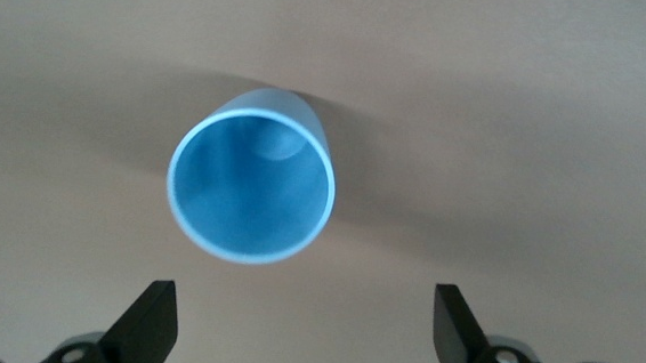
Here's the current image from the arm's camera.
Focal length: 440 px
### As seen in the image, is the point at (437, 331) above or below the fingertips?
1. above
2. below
2. below

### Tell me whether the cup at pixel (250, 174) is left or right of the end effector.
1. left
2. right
1. left

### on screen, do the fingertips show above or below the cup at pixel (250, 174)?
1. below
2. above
1. below

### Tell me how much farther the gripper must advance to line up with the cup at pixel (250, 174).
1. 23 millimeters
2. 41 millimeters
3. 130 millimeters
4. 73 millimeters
3. 130 millimeters

